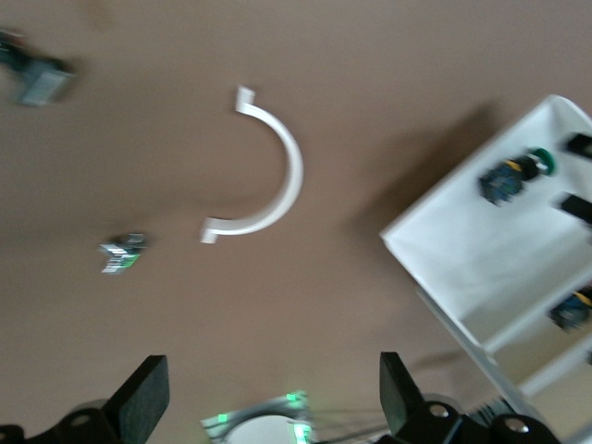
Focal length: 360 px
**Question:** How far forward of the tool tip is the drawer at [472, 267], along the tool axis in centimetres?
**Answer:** 34.8

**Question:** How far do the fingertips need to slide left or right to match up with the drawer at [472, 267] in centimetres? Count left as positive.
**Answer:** -25.9

